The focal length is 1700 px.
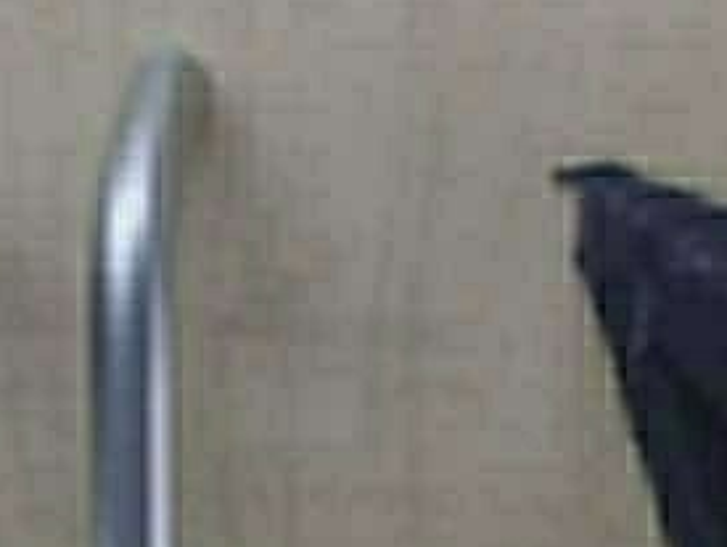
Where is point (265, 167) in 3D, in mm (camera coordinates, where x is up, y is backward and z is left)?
(10, -166, 10)

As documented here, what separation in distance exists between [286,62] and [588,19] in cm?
2.9

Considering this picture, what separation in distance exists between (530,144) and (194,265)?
3.6 centimetres

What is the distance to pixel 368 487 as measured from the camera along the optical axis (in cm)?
18.2

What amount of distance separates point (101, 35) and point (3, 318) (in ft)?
0.105

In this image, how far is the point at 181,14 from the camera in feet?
0.523

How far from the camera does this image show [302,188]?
167 mm

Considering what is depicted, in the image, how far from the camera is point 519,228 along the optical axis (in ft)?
0.550

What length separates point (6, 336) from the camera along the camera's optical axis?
17.4 cm

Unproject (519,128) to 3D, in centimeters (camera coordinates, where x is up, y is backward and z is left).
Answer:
(1.4, -16.3, -1.5)

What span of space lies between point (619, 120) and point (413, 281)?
26mm

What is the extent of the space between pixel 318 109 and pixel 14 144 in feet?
0.098

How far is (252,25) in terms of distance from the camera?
16.0 cm

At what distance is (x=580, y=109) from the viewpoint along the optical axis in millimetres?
162

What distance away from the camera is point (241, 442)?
0.180 meters

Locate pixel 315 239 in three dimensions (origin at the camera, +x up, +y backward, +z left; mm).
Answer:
(3, -169, 5)

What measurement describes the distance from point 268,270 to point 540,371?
0.030 m

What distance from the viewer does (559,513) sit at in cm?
18.3
